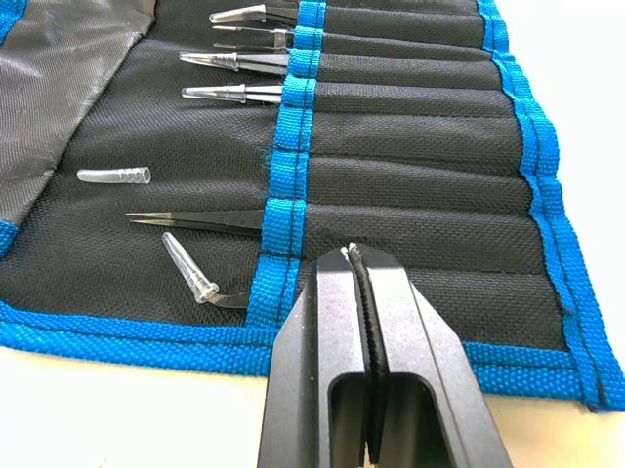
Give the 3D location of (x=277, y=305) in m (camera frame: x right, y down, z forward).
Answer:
(-0.009, 0.020, 0.101)

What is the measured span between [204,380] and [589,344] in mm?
97

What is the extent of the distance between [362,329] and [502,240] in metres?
0.068

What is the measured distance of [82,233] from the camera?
4.65 inches

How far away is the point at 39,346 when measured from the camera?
0.323 feet

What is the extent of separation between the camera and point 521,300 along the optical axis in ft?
0.330

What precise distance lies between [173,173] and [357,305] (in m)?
0.085

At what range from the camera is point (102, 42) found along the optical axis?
164 millimetres

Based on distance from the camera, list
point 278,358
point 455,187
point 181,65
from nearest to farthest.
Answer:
point 278,358, point 455,187, point 181,65

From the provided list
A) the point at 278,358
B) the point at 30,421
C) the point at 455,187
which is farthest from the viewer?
the point at 455,187

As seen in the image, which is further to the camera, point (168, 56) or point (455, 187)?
point (168, 56)

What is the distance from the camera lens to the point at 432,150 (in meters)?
0.127

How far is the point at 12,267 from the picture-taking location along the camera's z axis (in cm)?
11.3

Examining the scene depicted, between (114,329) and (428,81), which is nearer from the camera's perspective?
(114,329)

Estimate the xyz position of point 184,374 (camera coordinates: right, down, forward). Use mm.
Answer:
(-33, 36, 96)

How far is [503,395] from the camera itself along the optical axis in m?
0.091

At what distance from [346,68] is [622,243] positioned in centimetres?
11.3

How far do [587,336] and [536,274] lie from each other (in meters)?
0.019

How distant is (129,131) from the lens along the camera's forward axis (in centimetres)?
12.9

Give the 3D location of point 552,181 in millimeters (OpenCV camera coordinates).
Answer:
(77, -16, 121)

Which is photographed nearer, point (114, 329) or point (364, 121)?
point (114, 329)

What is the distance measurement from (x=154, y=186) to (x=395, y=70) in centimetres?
10.4

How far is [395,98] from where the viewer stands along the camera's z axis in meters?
0.142
